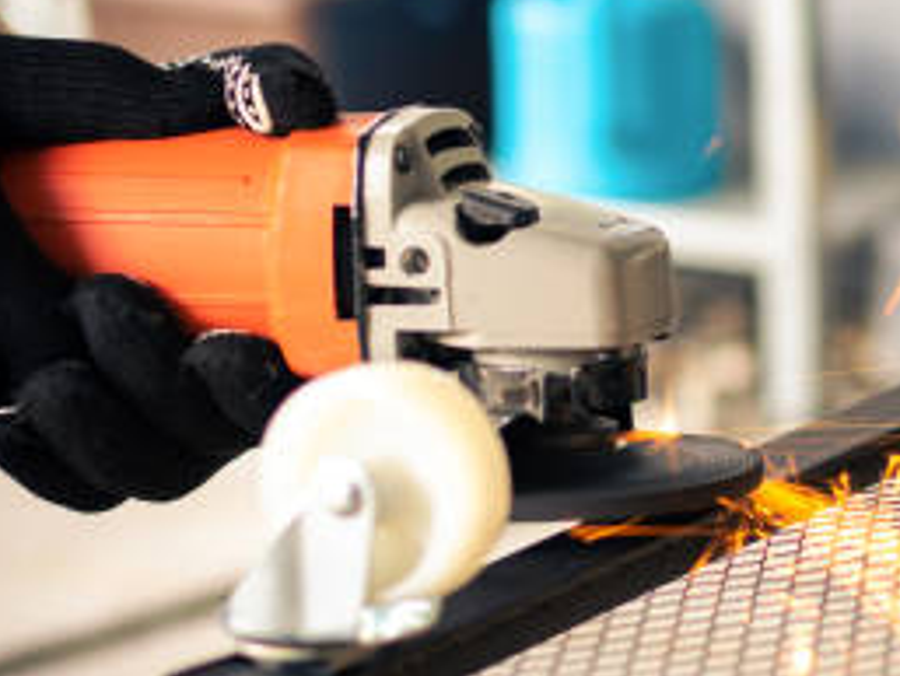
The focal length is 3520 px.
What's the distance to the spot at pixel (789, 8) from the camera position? 250.2cm or so.
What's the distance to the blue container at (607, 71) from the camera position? 260.9cm or so.
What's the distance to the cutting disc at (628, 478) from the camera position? 117.8cm or so.
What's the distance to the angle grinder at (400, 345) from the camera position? 121.1cm or so.
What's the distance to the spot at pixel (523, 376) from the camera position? 119.8cm or so.
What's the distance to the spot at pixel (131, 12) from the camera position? 279.4cm or so.
